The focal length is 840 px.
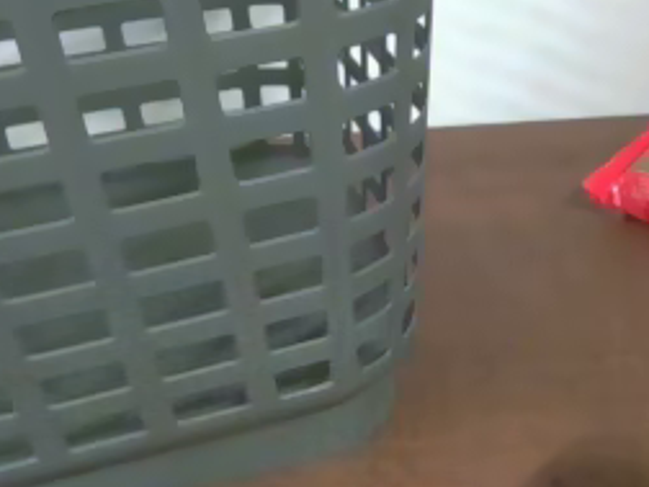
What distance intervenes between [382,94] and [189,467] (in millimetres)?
164

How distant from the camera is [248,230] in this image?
273mm

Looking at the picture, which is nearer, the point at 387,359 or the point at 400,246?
the point at 400,246

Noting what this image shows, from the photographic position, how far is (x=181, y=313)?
28.4 cm

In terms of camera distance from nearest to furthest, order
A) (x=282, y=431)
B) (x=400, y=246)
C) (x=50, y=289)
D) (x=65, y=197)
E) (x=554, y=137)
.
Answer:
(x=65, y=197) → (x=50, y=289) → (x=400, y=246) → (x=282, y=431) → (x=554, y=137)

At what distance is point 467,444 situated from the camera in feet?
1.11

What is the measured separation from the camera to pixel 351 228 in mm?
277

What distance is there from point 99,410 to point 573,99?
0.43 meters

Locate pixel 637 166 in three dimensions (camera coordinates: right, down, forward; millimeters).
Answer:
(183, -45, 471)

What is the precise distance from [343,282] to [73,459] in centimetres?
11.4

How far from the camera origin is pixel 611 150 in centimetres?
55.2

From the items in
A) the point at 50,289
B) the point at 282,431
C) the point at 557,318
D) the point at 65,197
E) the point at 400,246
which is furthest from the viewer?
the point at 557,318

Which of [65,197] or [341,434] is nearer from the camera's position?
[65,197]

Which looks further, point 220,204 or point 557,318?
point 557,318

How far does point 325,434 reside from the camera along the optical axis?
333 millimetres

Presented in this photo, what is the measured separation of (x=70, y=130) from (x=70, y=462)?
0.13 m

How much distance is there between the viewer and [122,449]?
1.016ft

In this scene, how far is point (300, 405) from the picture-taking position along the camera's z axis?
0.32 metres

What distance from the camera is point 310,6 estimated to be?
22.7 cm

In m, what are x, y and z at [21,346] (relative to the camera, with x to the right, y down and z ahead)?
(-0.093, 0.032, 0.272)

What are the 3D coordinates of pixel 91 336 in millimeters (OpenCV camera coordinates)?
(-76, 30, 286)

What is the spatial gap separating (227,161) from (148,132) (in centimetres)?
2.4

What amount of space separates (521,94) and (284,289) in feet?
1.24
